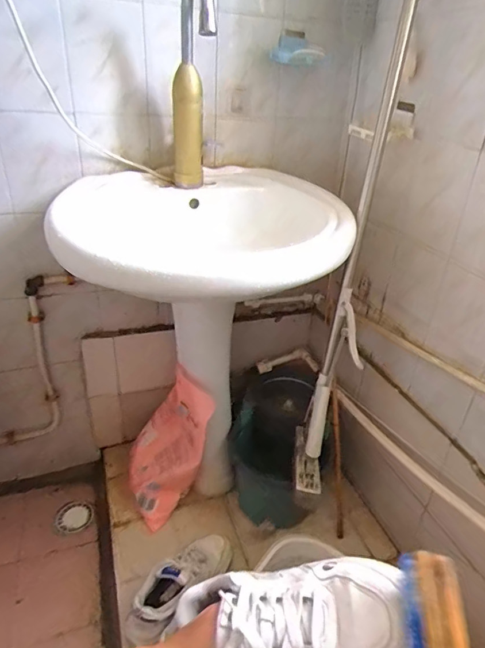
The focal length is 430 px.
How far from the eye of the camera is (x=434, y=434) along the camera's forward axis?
0.909m

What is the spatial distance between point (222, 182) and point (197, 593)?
2.584 feet

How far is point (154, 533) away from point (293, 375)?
56.6 cm

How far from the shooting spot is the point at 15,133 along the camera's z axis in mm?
879

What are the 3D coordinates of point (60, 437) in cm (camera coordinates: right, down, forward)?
(-51.2, 31.8, 121.1)

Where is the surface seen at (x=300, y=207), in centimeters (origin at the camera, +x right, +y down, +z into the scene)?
(12.3, -24.8, 90.8)

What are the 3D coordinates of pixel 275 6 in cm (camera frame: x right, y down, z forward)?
(6.9, -66.4, 88.9)

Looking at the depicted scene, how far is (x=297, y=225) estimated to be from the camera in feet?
2.918

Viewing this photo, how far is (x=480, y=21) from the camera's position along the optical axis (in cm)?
68.0

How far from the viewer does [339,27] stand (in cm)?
91.6

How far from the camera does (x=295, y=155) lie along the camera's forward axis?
1.093m

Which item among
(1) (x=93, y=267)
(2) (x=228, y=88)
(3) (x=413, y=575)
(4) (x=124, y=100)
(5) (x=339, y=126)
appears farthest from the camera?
(5) (x=339, y=126)

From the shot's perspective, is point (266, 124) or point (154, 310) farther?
point (154, 310)

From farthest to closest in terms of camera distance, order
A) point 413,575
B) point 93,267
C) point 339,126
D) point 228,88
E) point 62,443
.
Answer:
point 62,443 → point 339,126 → point 228,88 → point 93,267 → point 413,575

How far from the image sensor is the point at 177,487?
1072mm

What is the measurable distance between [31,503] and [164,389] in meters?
0.479

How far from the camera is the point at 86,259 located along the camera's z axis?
2.081ft

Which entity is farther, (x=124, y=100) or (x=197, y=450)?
(x=197, y=450)

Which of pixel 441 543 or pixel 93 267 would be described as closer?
pixel 93 267

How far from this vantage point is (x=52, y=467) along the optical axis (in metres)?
1.252

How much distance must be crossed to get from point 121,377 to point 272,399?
1.487ft

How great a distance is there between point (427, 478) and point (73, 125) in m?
1.044

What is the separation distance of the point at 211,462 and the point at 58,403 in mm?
443
